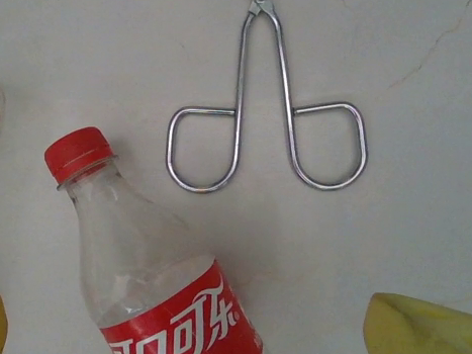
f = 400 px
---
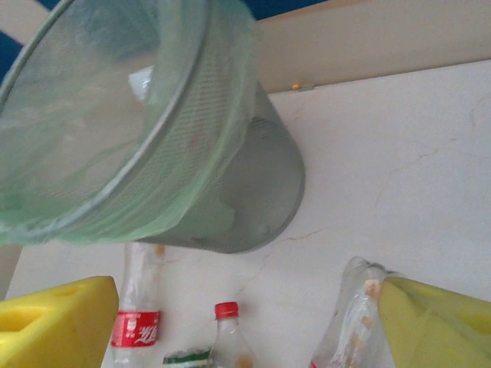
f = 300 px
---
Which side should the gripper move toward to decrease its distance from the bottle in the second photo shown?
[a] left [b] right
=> [a]
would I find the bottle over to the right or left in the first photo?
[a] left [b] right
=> [a]
